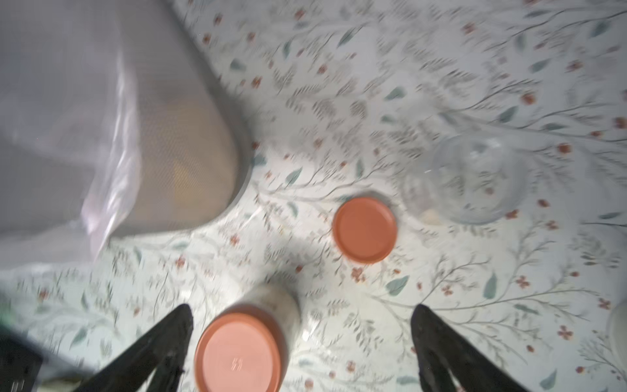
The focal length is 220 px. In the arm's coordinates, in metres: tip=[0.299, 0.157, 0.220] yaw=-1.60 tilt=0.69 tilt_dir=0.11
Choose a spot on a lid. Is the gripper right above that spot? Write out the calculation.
Lid: at (364, 222)
Going straight down, the gripper lands at: (323, 267)
Error right in the picture ≈ 0.055 m
Error up in the picture ≈ 0.055 m
Picture right, in the arm's axes = (cos(yaw), sin(yaw)) = (cos(-1.60), sin(-1.60)) = (-0.029, -1.000)
Picture up, in the arm's axes = (-sin(yaw), cos(yaw)) = (1.000, -0.029)
Move = error right × picture right + error up × picture up = 0.055 × (-0.029, -1.000) + 0.055 × (1.000, -0.029) = (0.053, -0.057) m
Goal = tip + move = (0.299, 0.157) + (0.053, -0.057) = (0.352, 0.100) m
Length of the move = √(0.053² + (-0.057)²) = 0.078 m
Lined up (within 0.02 m)? 0.078 ≥ 0.02, so no
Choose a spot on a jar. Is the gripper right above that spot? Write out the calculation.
Jar: at (247, 340)
Going straight down, the gripper lands at: (323, 267)
Error right in the picture ≈ -0.063 m
Error up in the picture ≈ -0.048 m
Picture right, in the arm's axes = (cos(yaw), sin(yaw)) = (cos(-1.60), sin(-1.60)) = (-0.029, -1.000)
Picture up, in the arm's axes = (-sin(yaw), cos(yaw)) = (1.000, -0.029)
Move = error right × picture right + error up × picture up = -0.063 × (-0.029, -1.000) + (-0.048) × (1.000, -0.029) = (-0.046, 0.064) m
Goal = tip + move = (0.299, 0.157) + (-0.046, 0.064) = (0.253, 0.221) m
Length of the move = √((-0.046)² + 0.064²) = 0.079 m
Lined up (within 0.02 m)? 0.079 ≥ 0.02, so no
